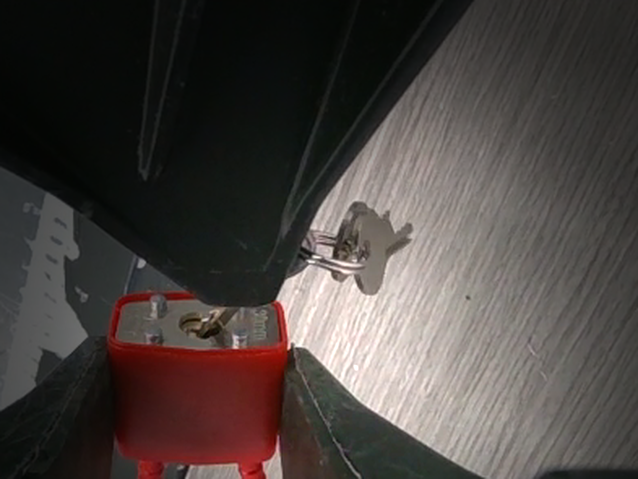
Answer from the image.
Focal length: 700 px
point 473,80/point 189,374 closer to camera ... point 189,374
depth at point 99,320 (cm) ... 36.2
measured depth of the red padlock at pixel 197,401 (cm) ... 13.0
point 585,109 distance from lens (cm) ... 26.4
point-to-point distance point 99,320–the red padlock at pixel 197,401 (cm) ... 25.1
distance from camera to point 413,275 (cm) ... 29.6
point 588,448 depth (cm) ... 28.1
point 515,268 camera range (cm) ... 28.1
